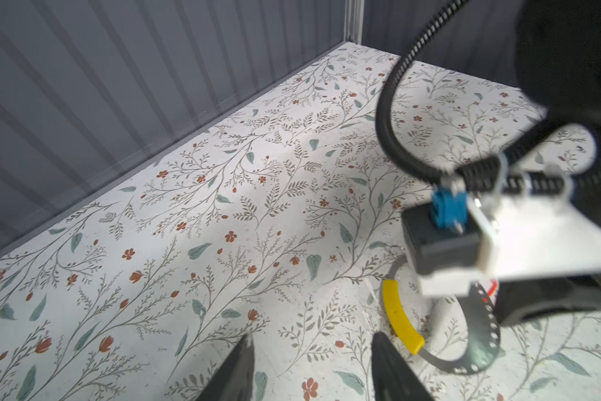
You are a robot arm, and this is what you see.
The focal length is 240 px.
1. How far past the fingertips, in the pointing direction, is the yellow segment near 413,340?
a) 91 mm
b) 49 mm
a) 91 mm
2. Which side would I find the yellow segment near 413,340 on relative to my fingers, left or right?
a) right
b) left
a) right
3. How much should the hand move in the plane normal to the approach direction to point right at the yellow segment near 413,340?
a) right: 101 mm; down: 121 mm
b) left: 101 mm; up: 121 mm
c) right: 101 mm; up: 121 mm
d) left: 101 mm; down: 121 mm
a) right: 101 mm; down: 121 mm
